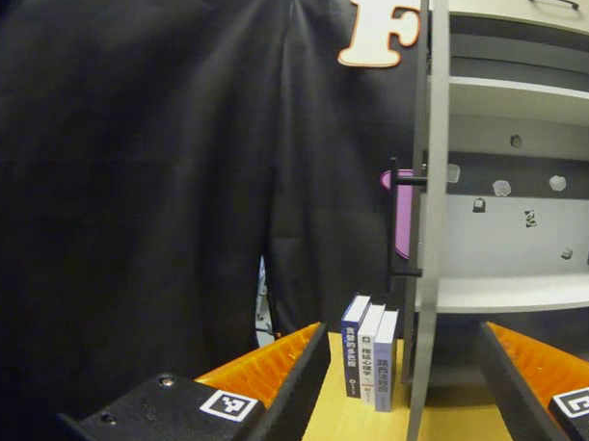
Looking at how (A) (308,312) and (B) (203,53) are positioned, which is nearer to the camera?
(B) (203,53)

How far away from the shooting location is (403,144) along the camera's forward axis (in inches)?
30.20

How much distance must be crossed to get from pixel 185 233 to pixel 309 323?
0.554 metres

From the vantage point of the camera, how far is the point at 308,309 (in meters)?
0.936

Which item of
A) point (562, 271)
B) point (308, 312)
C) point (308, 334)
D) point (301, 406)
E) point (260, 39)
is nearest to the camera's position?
point (301, 406)

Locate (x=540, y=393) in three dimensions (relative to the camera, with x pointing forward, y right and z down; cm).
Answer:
(6.5, 7.5, 7.3)

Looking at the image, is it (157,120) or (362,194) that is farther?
(362,194)

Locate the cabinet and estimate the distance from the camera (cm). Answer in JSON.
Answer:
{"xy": [538, 161], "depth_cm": 56.1}

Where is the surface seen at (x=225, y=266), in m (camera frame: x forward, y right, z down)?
(0.711, -0.168, 0.121)

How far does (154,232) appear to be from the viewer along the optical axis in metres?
0.533

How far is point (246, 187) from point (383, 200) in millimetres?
371

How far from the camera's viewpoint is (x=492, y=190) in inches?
24.47

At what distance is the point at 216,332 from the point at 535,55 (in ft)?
3.489

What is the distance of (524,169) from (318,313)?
2.545ft

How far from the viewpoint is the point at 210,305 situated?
66.0cm

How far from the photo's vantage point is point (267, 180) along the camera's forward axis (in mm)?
832

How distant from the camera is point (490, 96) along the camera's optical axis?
45.6 cm

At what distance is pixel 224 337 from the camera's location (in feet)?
2.281
